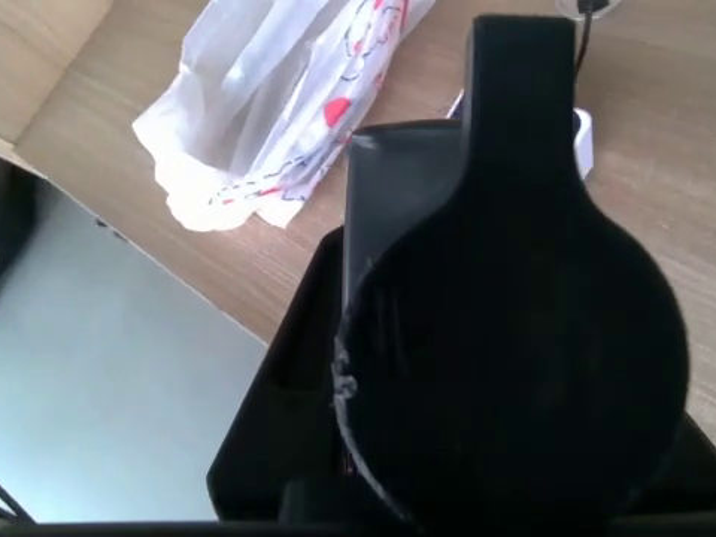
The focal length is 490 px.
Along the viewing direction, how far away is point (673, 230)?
0.324 m.
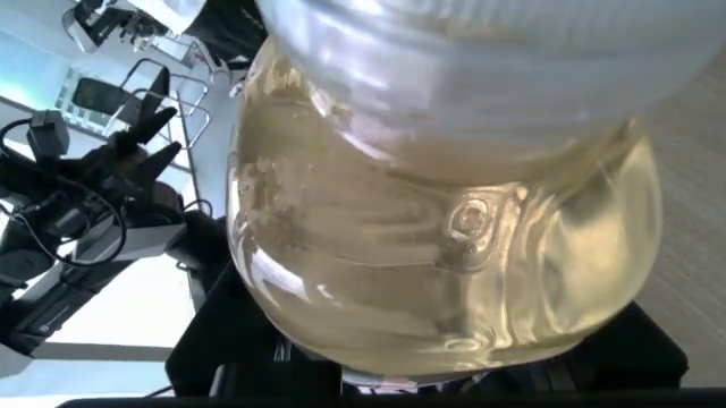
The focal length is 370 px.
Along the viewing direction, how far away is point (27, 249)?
0.495 m.
